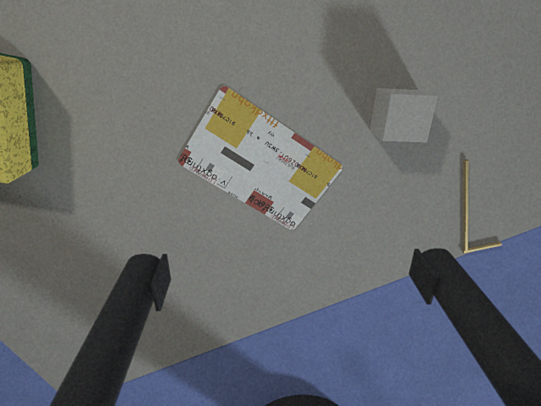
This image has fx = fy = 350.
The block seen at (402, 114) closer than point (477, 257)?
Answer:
Yes.
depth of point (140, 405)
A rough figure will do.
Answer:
30 centimetres.
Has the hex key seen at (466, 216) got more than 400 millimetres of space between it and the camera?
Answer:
No.
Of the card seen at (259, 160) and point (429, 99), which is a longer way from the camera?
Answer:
The card seen at (259, 160).
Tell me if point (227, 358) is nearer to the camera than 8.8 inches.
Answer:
No.
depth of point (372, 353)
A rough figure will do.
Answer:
28 centimetres.
